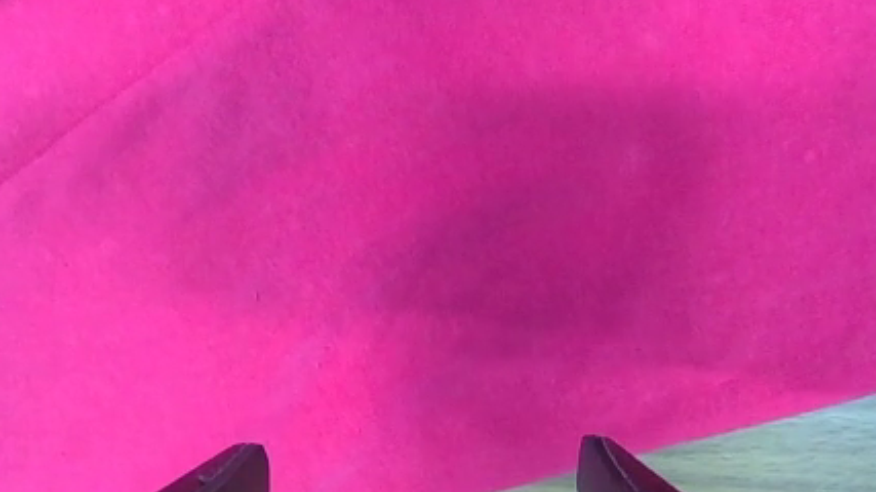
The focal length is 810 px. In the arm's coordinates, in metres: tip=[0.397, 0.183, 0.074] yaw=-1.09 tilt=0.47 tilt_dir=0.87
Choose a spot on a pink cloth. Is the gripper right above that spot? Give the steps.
Pink cloth: pixel (407, 171)
Spot straight below the gripper: (462, 357)
Offset right in the image: about -0.010 m
Offset up in the image: about 0.043 m
Image right, in the arm's axes = (cos(yaw), sin(yaw)) = (cos(-1.09), sin(-1.09)) = (0.462, -0.887)
Image up, in the arm's axes = (-sin(yaw), cos(yaw)) = (0.887, 0.462)
Move = offset right * image right + offset up * image up = -0.010 * (0.462, -0.887) + 0.043 * (0.887, 0.462) = (0.034, 0.029) m
Goal = tip + move = (0.397, 0.183) + (0.034, 0.029) = (0.431, 0.212) m
Length of the move = sqrt(0.034^2 + 0.029^2) = 0.045 m
Lined up (within 0.02 m)? 0.045 >= 0.02, so no
